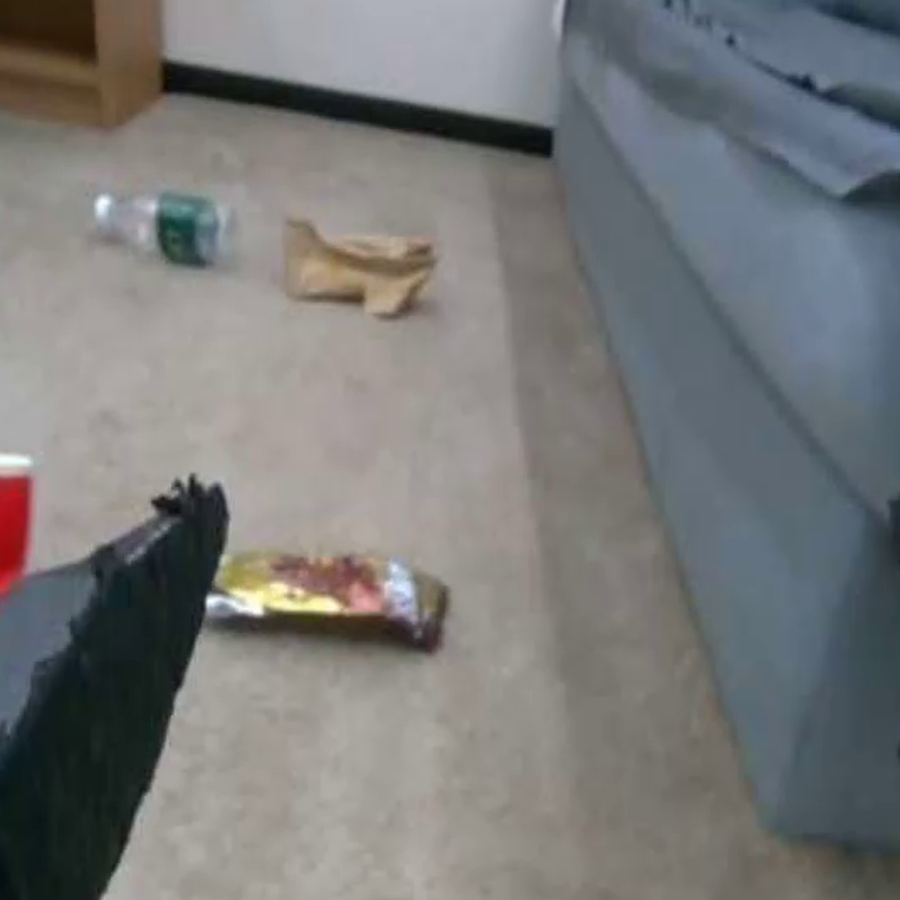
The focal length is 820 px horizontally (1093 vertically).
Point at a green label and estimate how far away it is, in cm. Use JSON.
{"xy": [188, 222], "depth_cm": 99.5}
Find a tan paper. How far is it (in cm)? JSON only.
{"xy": [378, 272], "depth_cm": 100.3}
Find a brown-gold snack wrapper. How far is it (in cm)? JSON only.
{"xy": [361, 595], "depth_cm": 56.4}
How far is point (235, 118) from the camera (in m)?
1.594
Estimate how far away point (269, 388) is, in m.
0.820
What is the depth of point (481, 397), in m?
0.881
